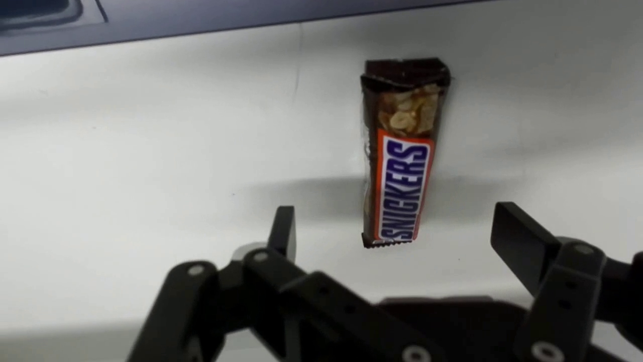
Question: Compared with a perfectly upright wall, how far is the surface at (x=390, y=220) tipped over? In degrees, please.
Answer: 89°

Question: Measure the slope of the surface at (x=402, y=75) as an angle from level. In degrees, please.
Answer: 75°

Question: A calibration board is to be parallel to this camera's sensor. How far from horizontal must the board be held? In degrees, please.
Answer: 46°

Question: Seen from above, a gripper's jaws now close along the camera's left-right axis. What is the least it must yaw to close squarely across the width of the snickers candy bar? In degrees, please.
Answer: 2°

